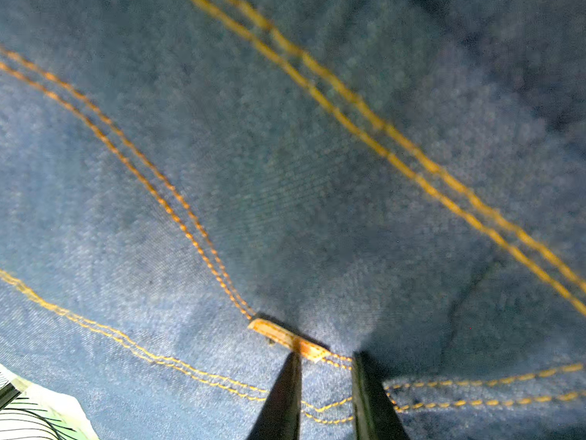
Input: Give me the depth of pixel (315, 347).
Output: Estimated at 9 centimeters.
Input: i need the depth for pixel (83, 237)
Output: 10 centimeters from the camera.
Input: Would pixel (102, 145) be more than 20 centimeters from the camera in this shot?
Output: Nope.
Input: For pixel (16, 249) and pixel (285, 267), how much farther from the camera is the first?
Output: 4 centimeters.
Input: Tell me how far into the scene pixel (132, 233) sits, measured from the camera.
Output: I'd estimate 9 centimeters.
